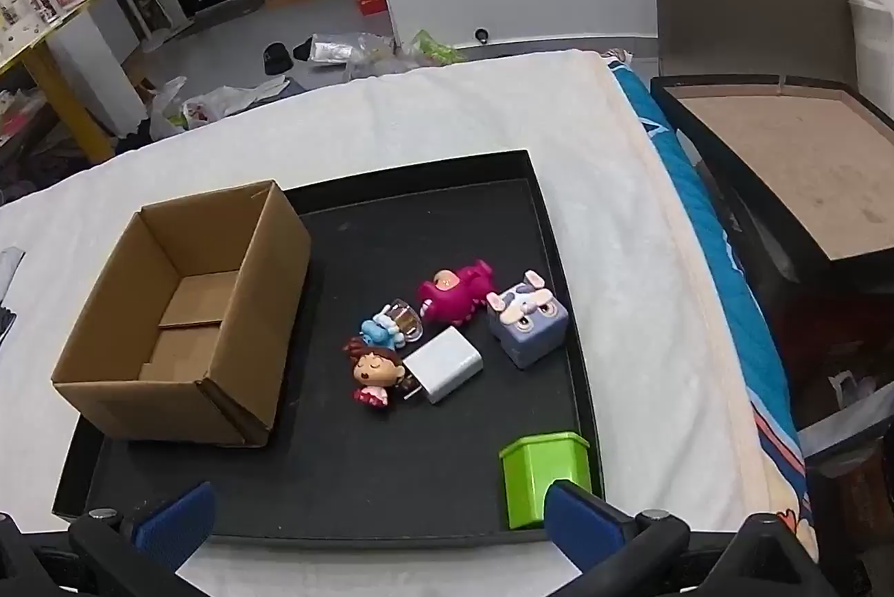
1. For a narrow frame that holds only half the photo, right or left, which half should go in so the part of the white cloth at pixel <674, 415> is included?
right
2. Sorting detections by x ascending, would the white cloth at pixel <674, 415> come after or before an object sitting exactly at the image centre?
after
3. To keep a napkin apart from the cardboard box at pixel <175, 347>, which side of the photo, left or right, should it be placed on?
right
